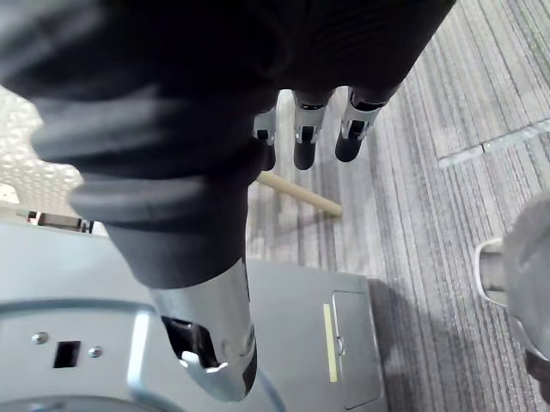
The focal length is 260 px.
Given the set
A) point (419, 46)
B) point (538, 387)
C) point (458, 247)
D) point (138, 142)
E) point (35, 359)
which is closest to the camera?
point (138, 142)

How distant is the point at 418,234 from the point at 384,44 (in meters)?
0.424

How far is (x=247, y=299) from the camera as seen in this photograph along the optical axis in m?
0.075

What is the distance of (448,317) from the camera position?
14.42 inches

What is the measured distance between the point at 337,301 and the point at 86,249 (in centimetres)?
33.0

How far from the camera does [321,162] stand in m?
0.630

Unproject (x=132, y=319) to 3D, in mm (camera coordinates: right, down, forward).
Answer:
(-118, 89, 220)

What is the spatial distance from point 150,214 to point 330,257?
0.522 meters

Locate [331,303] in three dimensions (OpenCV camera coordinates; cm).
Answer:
(9.0, 13.1, 38.5)

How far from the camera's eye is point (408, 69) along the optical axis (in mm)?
86

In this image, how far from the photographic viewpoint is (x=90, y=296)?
20.6cm

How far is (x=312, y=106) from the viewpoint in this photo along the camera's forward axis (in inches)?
5.51

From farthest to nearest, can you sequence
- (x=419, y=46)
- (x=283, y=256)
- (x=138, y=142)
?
(x=283, y=256) > (x=419, y=46) > (x=138, y=142)

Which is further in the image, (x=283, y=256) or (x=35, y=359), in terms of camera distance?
(x=283, y=256)

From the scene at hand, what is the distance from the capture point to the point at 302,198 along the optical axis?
519 mm

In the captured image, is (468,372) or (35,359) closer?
(35,359)

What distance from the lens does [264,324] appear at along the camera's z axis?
0.992ft

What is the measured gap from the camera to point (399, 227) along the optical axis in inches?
17.67

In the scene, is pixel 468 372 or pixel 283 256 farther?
pixel 283 256

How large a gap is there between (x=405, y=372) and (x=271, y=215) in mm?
460

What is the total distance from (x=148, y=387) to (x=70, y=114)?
9.64 inches

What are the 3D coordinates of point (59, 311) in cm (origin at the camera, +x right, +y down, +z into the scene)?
(-15.8, 7.1, 19.1)

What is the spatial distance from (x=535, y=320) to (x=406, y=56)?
5.55 inches
